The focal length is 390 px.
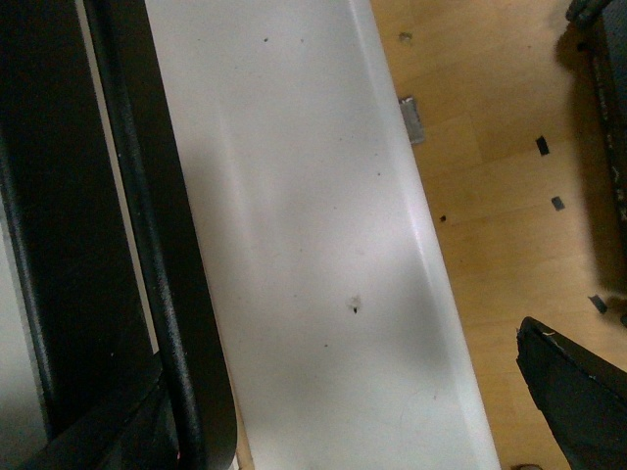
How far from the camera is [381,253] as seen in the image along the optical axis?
224mm

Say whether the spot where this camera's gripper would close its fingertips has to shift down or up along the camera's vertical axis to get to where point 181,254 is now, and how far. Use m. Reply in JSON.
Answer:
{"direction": "up", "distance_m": 0.018}

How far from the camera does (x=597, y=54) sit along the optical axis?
0.79 meters

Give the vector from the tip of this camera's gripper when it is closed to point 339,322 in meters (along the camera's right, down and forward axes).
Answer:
(0.007, 0.029, 0.137)

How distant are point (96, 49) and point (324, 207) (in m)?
0.16

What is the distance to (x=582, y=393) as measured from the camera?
0.08 meters

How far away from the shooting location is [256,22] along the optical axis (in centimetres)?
24.8

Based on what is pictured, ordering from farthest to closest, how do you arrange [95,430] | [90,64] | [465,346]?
1. [465,346]
2. [90,64]
3. [95,430]

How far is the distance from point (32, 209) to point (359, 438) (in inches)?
8.83

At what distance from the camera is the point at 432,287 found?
0.21 meters

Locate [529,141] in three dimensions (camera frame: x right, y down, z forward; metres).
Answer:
(0.468, -0.215, 0.839)

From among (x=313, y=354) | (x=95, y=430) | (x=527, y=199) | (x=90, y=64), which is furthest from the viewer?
(x=527, y=199)

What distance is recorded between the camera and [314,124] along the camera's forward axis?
9.25 inches

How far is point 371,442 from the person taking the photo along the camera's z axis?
237mm

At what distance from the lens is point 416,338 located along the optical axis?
21.9 centimetres

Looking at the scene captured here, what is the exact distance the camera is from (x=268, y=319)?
0.26 m

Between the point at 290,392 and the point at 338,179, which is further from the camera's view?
the point at 290,392

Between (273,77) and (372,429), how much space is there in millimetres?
225

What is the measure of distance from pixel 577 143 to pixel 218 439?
3.134ft

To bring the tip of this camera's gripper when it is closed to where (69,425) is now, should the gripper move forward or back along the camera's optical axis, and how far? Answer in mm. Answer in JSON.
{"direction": "back", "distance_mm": 21}

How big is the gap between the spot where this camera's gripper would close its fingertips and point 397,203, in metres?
0.13

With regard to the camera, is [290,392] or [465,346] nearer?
[465,346]

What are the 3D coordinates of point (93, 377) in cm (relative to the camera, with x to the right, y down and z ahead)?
(-4.9, 3.0, 8.6)

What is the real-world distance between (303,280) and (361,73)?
127mm

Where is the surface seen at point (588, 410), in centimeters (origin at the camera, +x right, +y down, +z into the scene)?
(5.5, 3.4, 7.8)

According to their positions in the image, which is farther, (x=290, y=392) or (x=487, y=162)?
(x=487, y=162)

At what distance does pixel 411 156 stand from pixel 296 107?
0.253 ft
